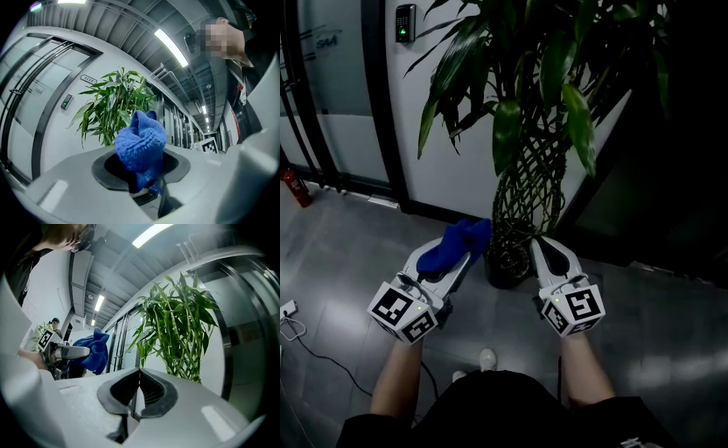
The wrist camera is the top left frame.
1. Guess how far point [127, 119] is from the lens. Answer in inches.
11.1
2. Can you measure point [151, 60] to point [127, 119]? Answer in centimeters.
223.6
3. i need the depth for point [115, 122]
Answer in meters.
0.385
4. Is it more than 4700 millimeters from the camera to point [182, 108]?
nope
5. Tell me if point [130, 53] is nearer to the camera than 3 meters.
yep
